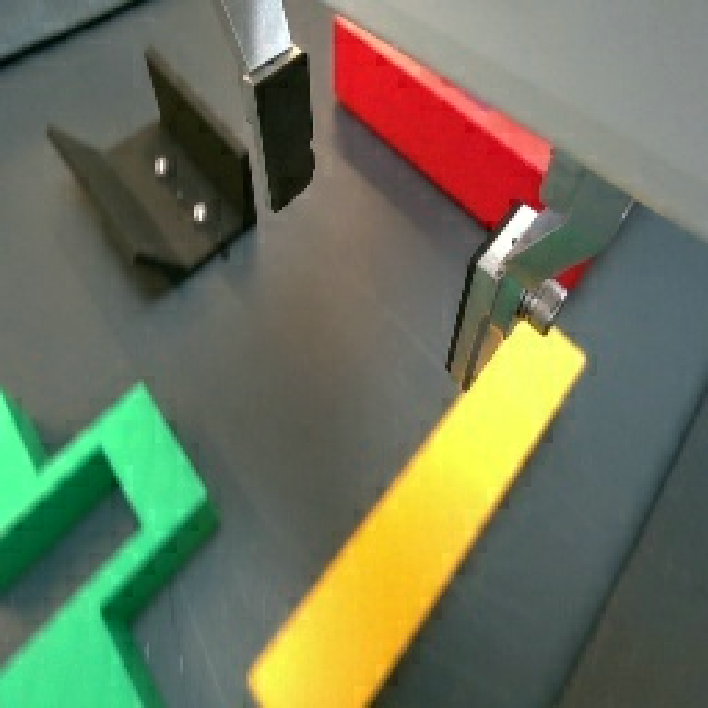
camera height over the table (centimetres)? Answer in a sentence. The lens's height over the table is 22.6 cm.
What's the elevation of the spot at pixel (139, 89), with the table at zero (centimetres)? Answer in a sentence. Relative to the table, the height of the spot at pixel (139, 89) is 0.0 cm.
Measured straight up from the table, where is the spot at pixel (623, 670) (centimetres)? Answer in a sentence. Relative to the table, the height of the spot at pixel (623, 670) is 2.1 cm.
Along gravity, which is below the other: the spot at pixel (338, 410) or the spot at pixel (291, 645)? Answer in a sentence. Of the spot at pixel (338, 410) and the spot at pixel (291, 645), the spot at pixel (338, 410) is lower.
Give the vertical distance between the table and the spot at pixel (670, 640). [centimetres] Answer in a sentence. The spot at pixel (670, 640) is 2.9 cm above the table.
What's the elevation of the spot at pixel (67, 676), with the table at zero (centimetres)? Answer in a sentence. Measured up from the table, the spot at pixel (67, 676) is at 3.1 cm.
